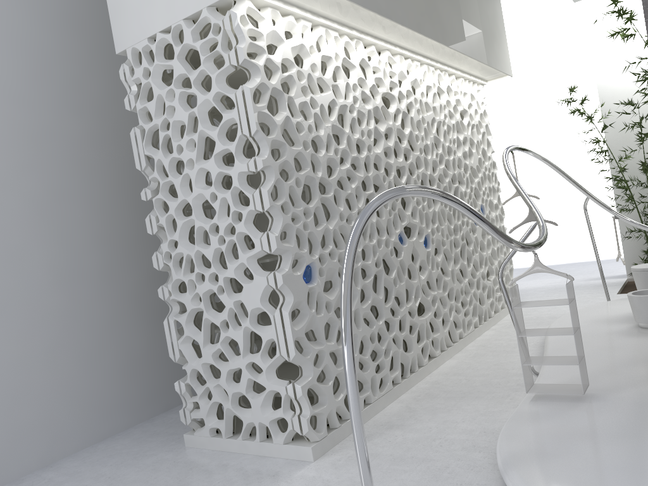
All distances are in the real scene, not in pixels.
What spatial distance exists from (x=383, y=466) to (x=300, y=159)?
2143 millimetres

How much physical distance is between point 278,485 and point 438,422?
1259 millimetres

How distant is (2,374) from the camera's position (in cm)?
433

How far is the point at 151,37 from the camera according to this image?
4.14 metres

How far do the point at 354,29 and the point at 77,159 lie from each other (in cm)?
273

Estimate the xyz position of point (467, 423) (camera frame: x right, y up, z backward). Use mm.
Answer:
(1004, -1260, -3915)

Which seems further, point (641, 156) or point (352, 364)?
point (641, 156)

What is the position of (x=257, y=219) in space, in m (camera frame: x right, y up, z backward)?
(-0.59, 0.20, -4.96)

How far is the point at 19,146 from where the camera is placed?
4.67 metres

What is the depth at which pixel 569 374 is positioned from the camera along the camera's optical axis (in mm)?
4132

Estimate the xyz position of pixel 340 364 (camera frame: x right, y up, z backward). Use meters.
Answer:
(0.12, -0.89, -4.14)

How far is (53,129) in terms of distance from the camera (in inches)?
194

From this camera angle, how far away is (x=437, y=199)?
115 inches

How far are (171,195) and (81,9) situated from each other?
7.96 feet

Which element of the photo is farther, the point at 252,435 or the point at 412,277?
the point at 412,277

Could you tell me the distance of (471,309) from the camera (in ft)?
20.8

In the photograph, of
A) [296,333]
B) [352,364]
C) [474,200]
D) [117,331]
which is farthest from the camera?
[474,200]

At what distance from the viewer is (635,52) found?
26.8 feet

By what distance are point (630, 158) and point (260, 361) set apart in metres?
7.03

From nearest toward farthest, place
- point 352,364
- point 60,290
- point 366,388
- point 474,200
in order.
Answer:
point 352,364
point 366,388
point 60,290
point 474,200

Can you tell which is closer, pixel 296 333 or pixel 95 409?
pixel 296 333

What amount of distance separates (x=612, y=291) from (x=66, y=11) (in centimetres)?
741

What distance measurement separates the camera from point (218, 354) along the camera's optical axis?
414 centimetres
